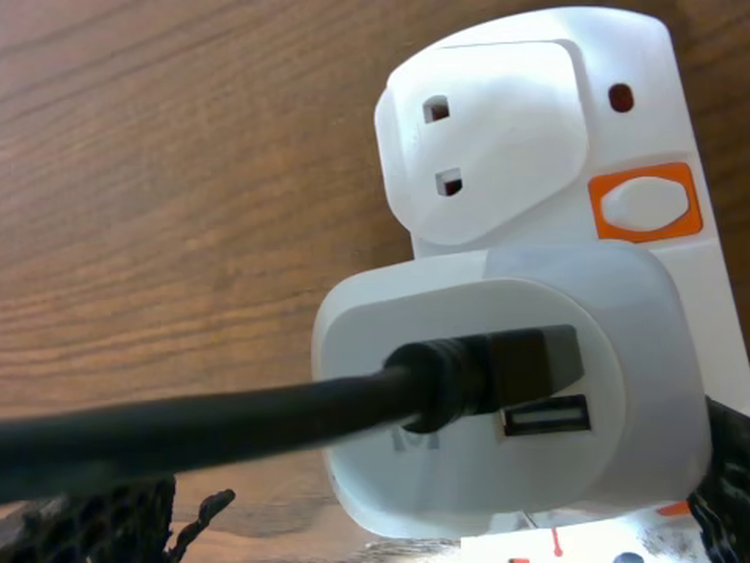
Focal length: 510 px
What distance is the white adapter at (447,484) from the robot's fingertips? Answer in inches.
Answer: 0.5 inches.
